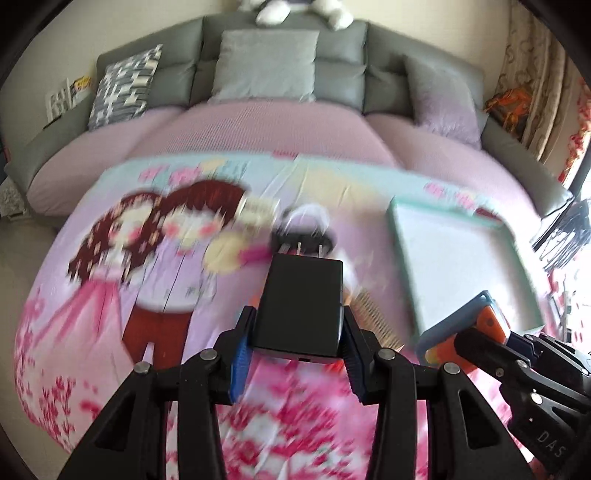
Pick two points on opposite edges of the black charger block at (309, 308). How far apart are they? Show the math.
Physical span: about 3.8 cm
Edges: (260, 302), (342, 313)
Span in the image = sqrt((342 - 260)^2 + (313 - 302)^2) = 83 px
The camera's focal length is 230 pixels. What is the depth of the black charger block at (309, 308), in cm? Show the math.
Distance from the camera = focal length * physical span / span in the image = 230 * 3.8 / 83 = 10.5 cm
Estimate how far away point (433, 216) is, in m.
0.332
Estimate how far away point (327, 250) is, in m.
0.255
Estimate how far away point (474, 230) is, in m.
0.337
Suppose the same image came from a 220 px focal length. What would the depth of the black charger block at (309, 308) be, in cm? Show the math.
Distance from the camera = focal length * physical span / span in the image = 220 * 3.8 / 83 = 10.1 cm
